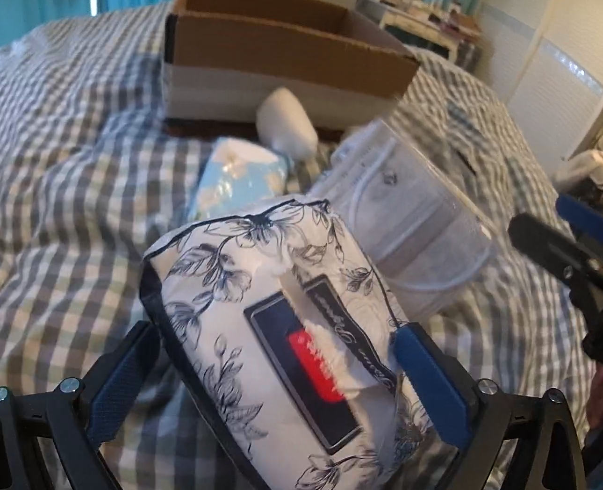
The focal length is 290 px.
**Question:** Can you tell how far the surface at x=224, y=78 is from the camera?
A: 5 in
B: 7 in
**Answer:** B

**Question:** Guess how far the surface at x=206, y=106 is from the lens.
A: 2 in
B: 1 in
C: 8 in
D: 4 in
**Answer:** C

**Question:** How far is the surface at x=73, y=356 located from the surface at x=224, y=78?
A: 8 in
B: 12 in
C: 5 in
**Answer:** A

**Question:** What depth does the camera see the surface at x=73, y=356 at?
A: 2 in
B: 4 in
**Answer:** B

